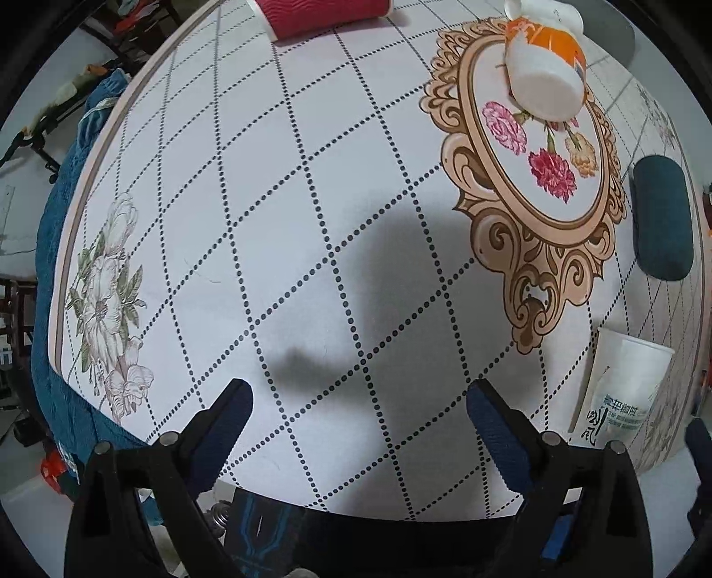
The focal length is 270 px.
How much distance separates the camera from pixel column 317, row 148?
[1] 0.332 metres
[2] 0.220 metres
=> [2] 0.220 metres
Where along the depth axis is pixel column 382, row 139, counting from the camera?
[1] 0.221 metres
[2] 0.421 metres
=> [1] 0.221 metres
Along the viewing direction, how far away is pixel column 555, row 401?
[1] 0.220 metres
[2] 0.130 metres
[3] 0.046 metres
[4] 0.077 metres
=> [1] 0.220 metres
